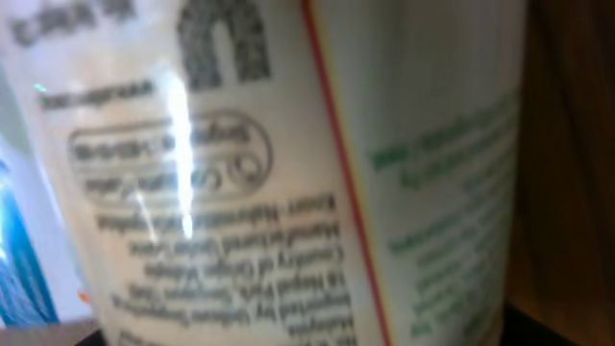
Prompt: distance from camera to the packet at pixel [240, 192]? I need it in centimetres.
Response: 4.7 centimetres

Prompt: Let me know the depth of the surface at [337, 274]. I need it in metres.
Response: 0.052 metres

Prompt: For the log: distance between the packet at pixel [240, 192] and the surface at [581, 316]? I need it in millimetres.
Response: 116 millimetres

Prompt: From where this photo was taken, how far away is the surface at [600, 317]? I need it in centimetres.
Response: 9.6 centimetres

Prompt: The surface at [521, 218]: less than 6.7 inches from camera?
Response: Yes

